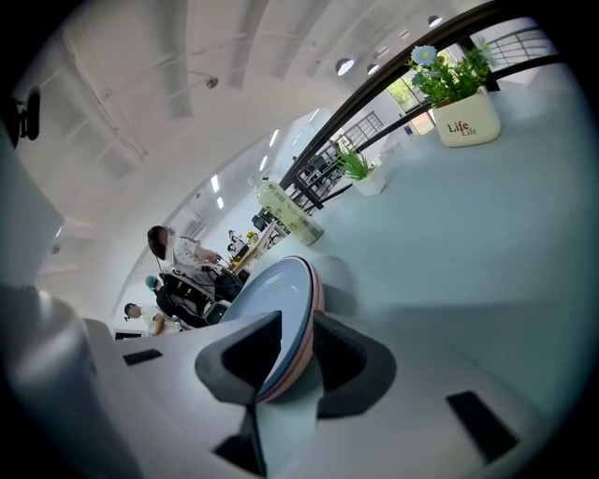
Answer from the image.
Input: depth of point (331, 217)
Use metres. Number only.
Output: 0.37
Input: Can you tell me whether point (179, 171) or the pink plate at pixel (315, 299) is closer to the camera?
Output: pink plate at pixel (315, 299)
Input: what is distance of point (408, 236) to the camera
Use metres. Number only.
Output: 0.15
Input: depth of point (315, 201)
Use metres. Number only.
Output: 1.32
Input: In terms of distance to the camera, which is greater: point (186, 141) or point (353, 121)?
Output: point (353, 121)
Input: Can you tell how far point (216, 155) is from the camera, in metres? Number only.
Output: 2.14
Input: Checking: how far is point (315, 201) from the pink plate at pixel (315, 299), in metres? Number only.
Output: 1.28
